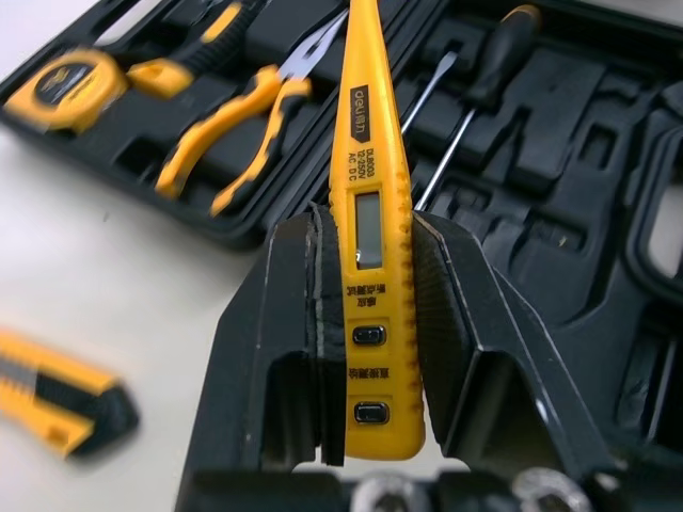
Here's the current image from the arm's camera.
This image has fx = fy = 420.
When the pen at <368, 212> and the spot at pixel <421, 27> are compared by camera distance, the farther is the spot at pixel <421, 27>.
The spot at pixel <24, 111> has a depth from the camera of 0.237m.
The real-world distance between the pen at <368, 212> and the spot at pixel <252, 287> is approximately 0.035m.
Given the spot at pixel <252, 287> and the spot at pixel <473, 197>, the farther one from the lens is the spot at pixel <473, 197>.
From the camera's viewpoint, the farther of the spot at pixel <467, 390> and the spot at pixel <286, 205> is the spot at pixel <286, 205>.
The photo places the spot at pixel <561, 197> at a depth of 0.213m.
Between the spot at pixel <467, 390> and the spot at pixel <473, 197>, the distance is 0.175m.
